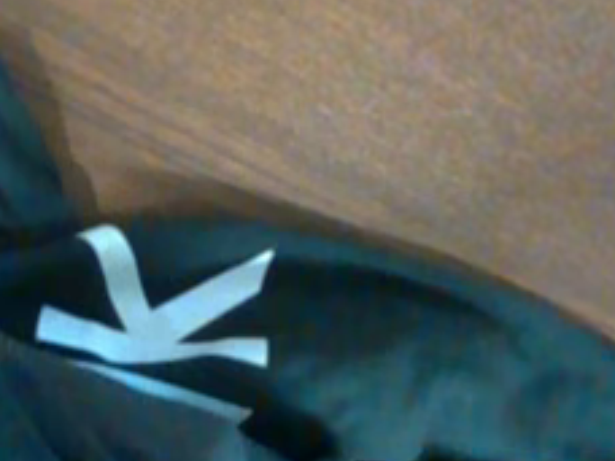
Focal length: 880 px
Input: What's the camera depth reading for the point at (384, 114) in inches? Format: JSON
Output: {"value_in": 14.6}
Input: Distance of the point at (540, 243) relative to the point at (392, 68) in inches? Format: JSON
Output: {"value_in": 3.9}
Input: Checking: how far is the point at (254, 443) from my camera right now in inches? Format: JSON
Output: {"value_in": 13.6}
